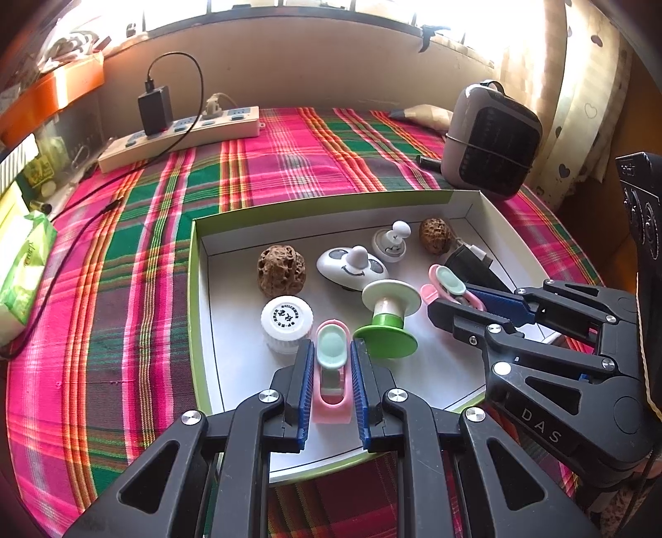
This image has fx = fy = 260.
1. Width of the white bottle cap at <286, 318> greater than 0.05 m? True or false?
false
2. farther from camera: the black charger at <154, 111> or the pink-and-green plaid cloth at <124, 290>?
the black charger
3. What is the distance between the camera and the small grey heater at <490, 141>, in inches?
7.9 in
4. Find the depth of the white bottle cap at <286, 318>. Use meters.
0.124 m
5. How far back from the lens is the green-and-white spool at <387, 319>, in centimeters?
12.4 cm
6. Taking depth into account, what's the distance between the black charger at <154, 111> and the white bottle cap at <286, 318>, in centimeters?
34.2 cm
